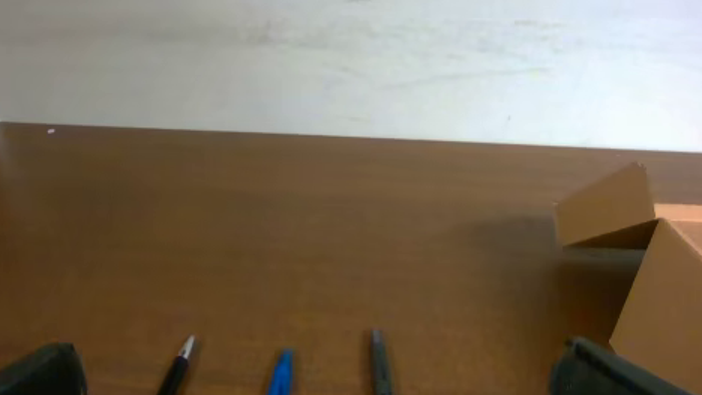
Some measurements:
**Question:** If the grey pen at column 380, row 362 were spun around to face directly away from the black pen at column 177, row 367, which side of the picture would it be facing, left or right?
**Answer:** right

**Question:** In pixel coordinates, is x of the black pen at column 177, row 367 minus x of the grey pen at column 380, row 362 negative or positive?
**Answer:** negative

